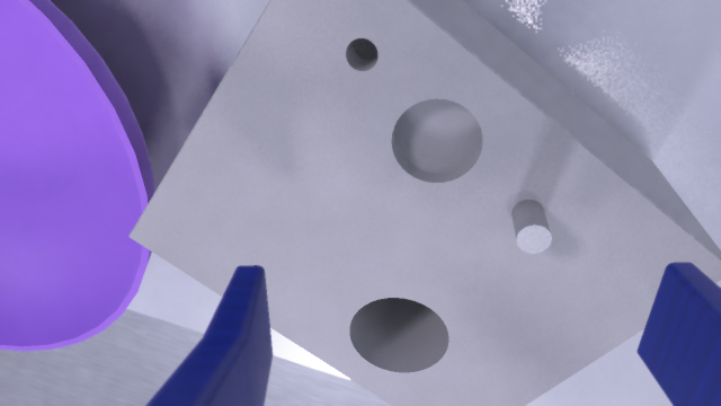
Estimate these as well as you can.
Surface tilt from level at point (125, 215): 37°
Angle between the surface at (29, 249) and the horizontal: 30°
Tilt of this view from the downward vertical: 31°
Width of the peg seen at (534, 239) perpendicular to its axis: 0.9 centimetres
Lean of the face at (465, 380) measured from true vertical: 90°
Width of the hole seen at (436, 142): 2.5 centimetres
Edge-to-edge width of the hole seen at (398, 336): 3.4 centimetres
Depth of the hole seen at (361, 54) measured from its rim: 1.1 centimetres
